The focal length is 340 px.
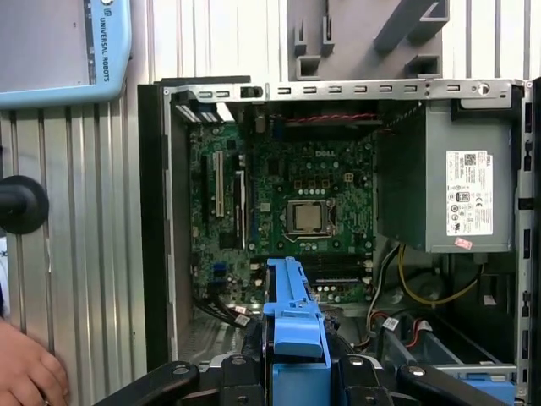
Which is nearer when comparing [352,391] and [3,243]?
[352,391]

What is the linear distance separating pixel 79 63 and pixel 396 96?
392mm

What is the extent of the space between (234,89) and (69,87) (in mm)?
269

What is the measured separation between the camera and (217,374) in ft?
0.357

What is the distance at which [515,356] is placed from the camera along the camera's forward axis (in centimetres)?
30.4

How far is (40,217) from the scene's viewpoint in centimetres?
46.8

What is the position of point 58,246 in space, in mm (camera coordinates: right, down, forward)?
(-302, 56, 472)

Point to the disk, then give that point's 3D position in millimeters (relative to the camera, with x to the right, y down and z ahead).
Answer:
(292, 326), at (8, 47, 132)

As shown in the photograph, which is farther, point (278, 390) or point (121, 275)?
point (121, 275)

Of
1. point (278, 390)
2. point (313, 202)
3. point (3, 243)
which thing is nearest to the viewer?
point (278, 390)

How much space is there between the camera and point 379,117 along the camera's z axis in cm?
30.7

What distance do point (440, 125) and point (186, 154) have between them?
11.75 inches

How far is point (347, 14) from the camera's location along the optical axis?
17.45 inches

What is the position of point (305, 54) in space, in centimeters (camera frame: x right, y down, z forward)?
(4.7, -20.4, 44.7)

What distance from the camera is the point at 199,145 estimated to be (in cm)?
44.6

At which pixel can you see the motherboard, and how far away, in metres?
(297,202), 0.444 metres

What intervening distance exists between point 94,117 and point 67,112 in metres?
0.039

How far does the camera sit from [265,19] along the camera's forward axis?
454mm

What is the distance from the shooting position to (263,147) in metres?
0.445
